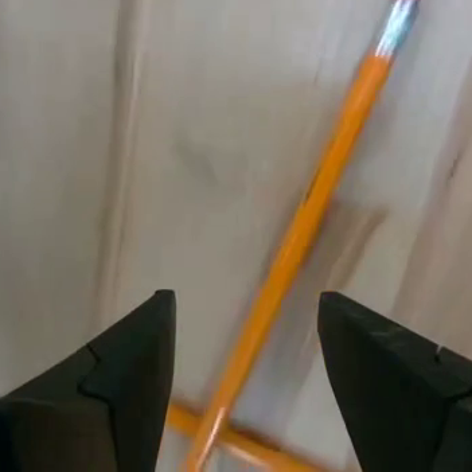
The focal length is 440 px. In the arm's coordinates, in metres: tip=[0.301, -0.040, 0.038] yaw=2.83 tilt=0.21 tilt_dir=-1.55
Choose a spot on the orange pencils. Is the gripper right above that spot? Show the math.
Orange pencils: at (315, 218)
Going straight down, the gripper lands at: (247, 273)
Offset right in the image ≈ 0.021 m
Offset up in the image ≈ 0.019 m
Image right, in the arm's axes = (cos(yaw), sin(yaw)) = (cos(2.83), sin(2.83)) = (-0.952, 0.307)
Image up, in the arm's axes = (-sin(yaw), cos(yaw)) = (-0.307, -0.952)
Move = offset right * image right + offset up * image up = 0.021 * (-0.952, 0.307) + 0.019 * (-0.307, -0.952) = (-0.026, -0.012) m
New position = tip + move = (0.301, -0.040) + (-0.026, -0.012) = (0.275, -0.052) m
Length of the move = sqrt((-0.026)^2 + (-0.012)^2) = 0.029 m
Lined up (within 0.02 m)? 0.029 >= 0.02, so no
